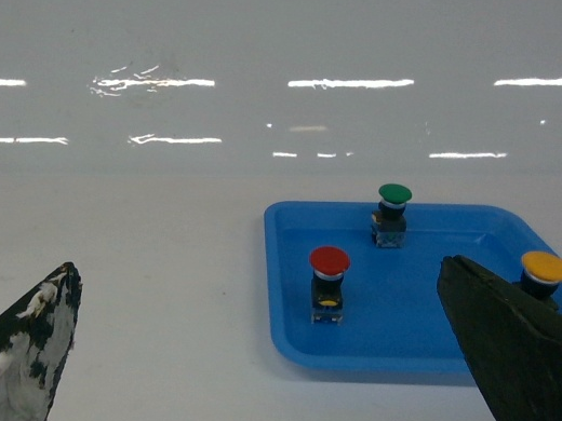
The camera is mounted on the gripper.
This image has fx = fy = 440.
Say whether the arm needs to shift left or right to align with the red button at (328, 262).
right
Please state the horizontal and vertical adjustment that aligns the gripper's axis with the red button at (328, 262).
90 mm right and 207 mm down
